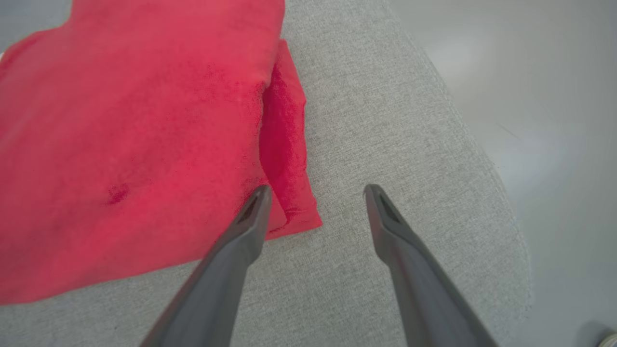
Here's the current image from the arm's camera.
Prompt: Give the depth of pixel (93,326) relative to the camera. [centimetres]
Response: 12.3

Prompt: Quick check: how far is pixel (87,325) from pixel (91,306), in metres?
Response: 0.009

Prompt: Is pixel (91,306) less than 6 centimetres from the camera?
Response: No.

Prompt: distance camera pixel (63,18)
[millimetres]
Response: 159

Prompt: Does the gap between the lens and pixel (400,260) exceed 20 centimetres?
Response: No.

